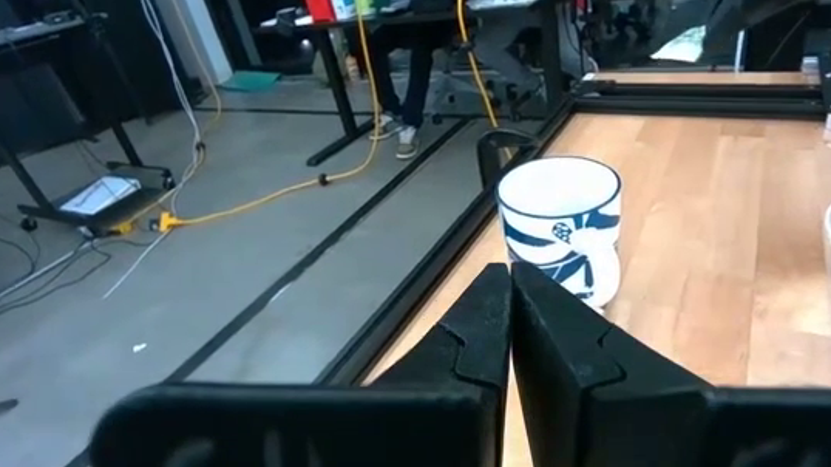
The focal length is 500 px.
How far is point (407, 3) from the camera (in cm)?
221.5
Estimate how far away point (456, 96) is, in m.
3.38
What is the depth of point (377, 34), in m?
2.71
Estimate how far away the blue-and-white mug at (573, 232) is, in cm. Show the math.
True size ~ 7.6 cm
Opposite edges: (505, 231), (619, 233)
Size in pixels = sqrt((619 - 505)**2 + (233 - 231)**2) = 114 px
Depth = focal length * true size / size in pixels = 500 * 7.6 / 114 = 33.3 cm
